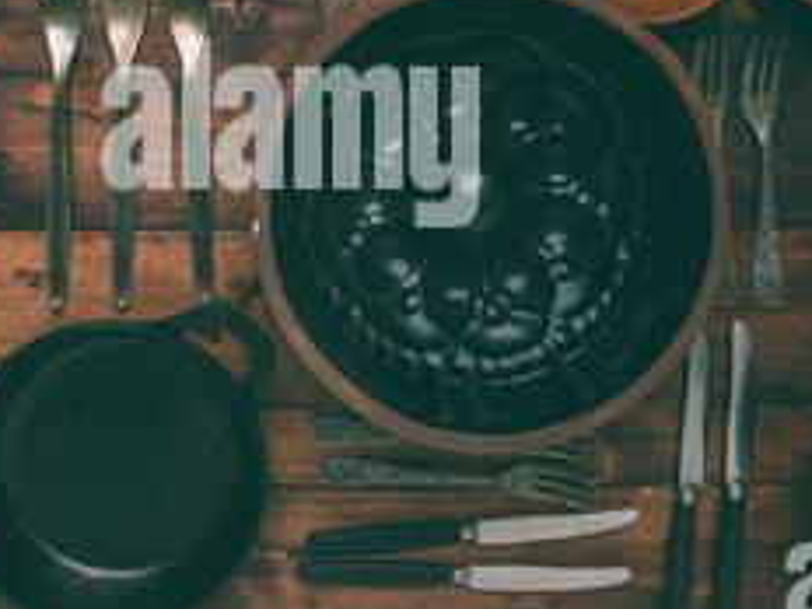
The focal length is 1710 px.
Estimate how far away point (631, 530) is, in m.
0.957
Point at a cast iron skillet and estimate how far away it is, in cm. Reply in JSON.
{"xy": [537, 229], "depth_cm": 91.9}
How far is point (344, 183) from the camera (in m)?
0.917
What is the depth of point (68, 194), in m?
0.947
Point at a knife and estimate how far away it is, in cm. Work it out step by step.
Position in the image: (463, 533)
Edge pixels: (306, 544), (638, 519)
Apparent size = √((638 - 306)² + (544 - 519)²) = 333 px
Actual size ≈ 18.5 cm
Distance from the camera = focal length · actual size / apparent size = 1710 · 18.5 / 333 = 95.0 cm
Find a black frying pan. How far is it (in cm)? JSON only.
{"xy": [106, 481], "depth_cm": 94.8}
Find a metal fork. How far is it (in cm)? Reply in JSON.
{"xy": [61, 61], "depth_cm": 94.2}
